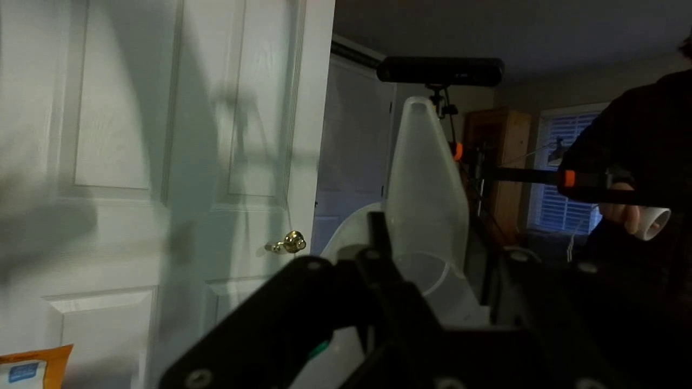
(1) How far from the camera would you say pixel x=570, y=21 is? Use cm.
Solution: 257.4 cm.
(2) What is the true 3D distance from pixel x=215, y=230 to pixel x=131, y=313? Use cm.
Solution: 27.2 cm.
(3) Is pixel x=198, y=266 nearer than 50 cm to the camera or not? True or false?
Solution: False.
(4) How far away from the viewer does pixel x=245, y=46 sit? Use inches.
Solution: 40.6 in.
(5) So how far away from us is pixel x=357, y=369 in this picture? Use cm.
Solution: 8.4 cm.
